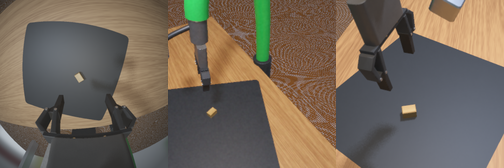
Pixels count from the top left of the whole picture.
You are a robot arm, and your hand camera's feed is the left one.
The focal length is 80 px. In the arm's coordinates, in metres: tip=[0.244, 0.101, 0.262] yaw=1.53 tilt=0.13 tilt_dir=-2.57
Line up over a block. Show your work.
Block: at (79, 77)
Going straight down, the gripper lands at: (85, 75)
Gap right in the picture ≈ -0.022 m
Gap up in the picture ≈ 0.001 m
Picture right, in the arm's axes = (cos(yaw), sin(yaw)) = (cos(1.53), sin(1.53)) = (0.041, 0.999)
Picture up, in the arm's axes = (-sin(yaw), cos(yaw)) = (-0.999, 0.041)
Move = gap right × picture right + gap up × picture up = -0.022 × (0.041, 0.999) + 0.001 × (-0.999, 0.041) = (-0.002, -0.022) m
Target = tip + move = (0.244, 0.101) + (-0.002, -0.022) = (0.242, 0.079) m
Distance to move = √((-0.002)² + (-0.022)²) = 0.022 m
Lined up before moving (within 0.02 m)? 0.022 ≥ 0.02, so no
